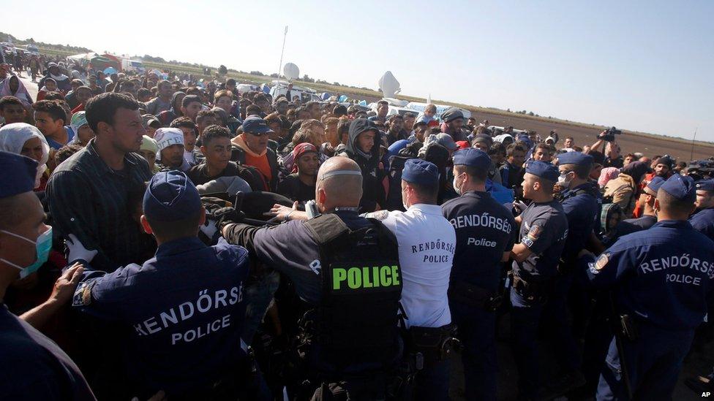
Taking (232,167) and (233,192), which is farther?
(232,167)

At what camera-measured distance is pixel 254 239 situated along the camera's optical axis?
2227 mm

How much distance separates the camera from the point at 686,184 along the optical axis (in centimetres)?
303

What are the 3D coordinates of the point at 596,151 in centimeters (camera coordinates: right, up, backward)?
(585, 120, -904)

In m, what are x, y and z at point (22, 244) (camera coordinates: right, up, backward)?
(-1.09, -0.14, -1.21)

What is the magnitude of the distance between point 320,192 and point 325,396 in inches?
46.0

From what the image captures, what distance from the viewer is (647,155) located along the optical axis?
30000mm

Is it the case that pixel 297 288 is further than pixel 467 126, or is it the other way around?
pixel 467 126

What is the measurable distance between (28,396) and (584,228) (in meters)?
4.56

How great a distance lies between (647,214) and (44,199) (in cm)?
555

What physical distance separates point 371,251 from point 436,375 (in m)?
1.33

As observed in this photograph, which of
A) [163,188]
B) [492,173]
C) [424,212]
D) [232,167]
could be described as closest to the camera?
[163,188]

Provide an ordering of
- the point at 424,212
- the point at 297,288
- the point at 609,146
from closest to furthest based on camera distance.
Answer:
the point at 297,288 < the point at 424,212 < the point at 609,146

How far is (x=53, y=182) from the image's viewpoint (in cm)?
226

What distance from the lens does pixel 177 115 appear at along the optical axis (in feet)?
25.6

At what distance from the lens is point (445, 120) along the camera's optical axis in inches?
336

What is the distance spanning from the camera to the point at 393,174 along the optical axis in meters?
4.96

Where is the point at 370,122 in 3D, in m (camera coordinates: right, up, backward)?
(0.19, 1.08, -5.10)

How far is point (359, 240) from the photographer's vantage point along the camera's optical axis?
2.07m

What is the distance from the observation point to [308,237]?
6.68ft

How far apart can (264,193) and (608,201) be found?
5.42 m

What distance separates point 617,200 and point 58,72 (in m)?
15.5

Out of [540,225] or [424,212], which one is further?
[540,225]
